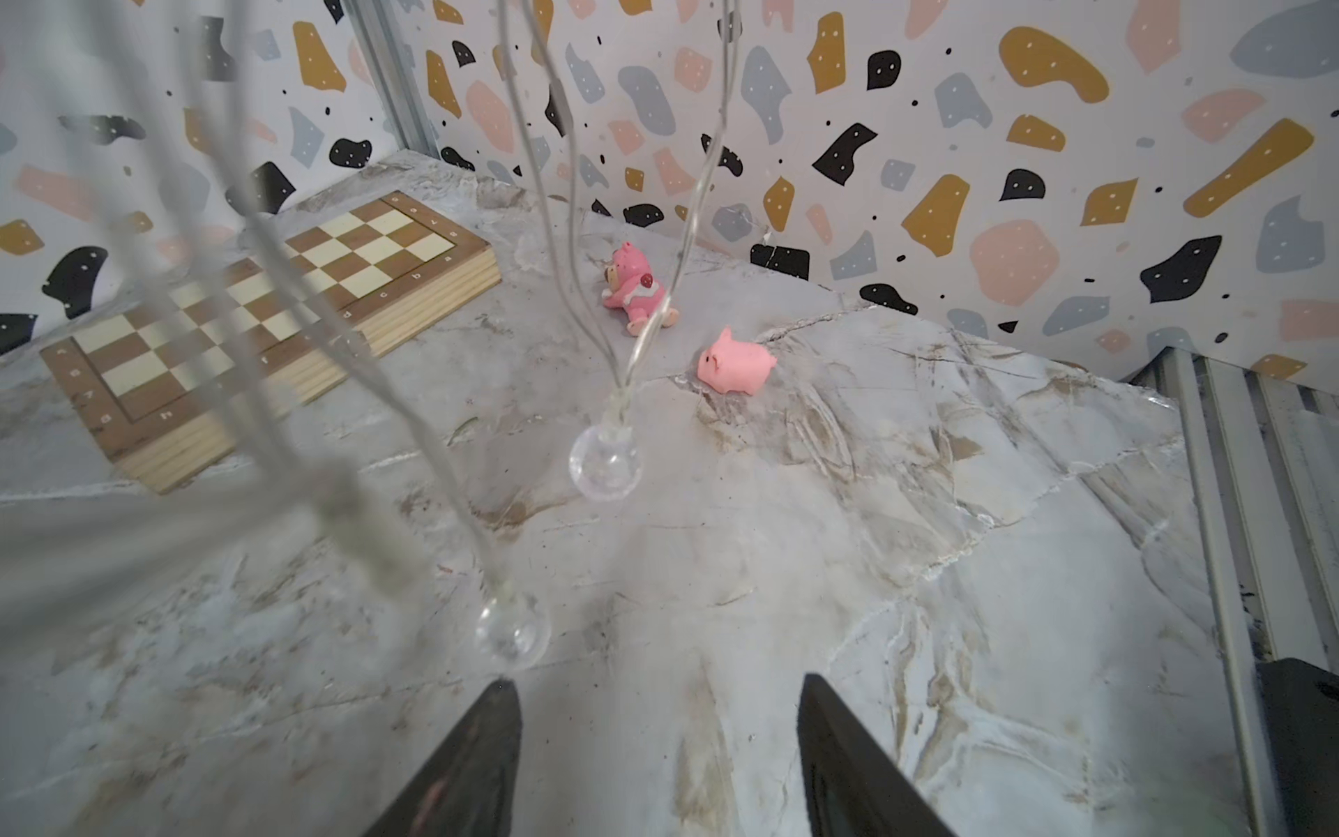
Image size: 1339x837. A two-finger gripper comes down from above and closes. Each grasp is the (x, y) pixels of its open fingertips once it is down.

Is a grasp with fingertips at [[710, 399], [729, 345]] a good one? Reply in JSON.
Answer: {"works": true}

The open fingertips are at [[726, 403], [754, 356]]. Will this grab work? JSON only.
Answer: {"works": true}

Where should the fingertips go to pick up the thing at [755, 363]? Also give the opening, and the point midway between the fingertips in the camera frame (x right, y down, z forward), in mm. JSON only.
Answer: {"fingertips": [[690, 371], [778, 377]], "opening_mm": 57, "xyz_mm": [47, -37, 304]}

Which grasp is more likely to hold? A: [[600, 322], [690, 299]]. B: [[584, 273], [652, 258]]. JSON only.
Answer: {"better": "A", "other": "misses"}

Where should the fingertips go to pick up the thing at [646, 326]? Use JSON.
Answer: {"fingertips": [[609, 320], [681, 299]]}

